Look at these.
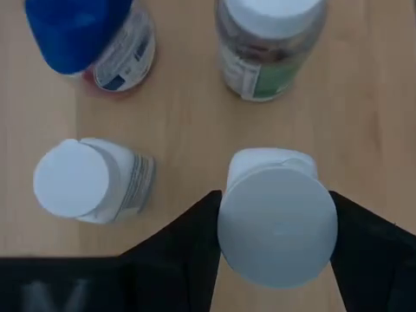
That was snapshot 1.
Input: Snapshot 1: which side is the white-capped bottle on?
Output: right
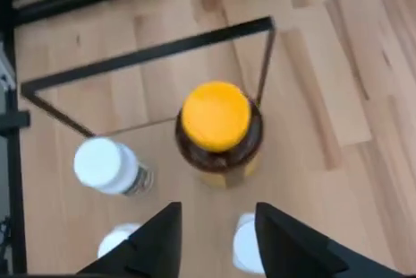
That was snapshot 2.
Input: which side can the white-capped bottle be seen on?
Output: left
